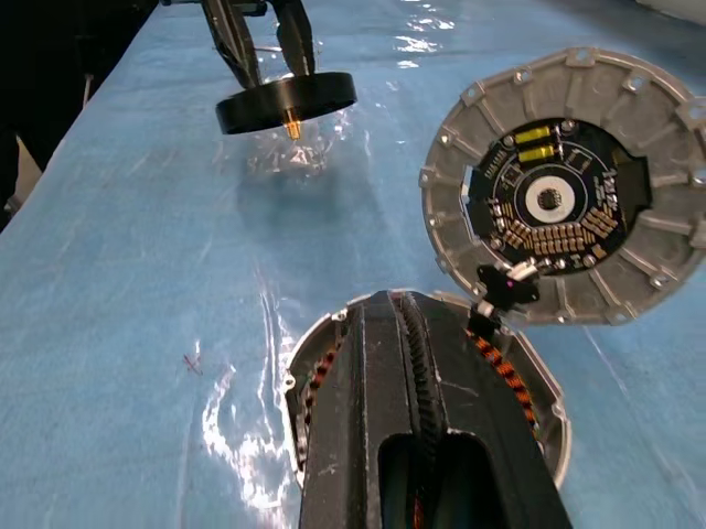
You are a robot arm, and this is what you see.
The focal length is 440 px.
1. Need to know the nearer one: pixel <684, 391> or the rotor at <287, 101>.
pixel <684, 391>
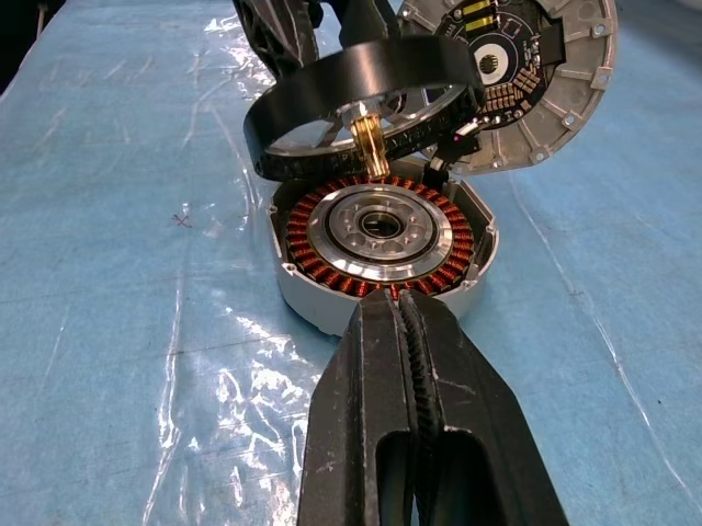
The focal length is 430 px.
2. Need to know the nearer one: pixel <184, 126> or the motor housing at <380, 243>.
motor housing at <380, 243>
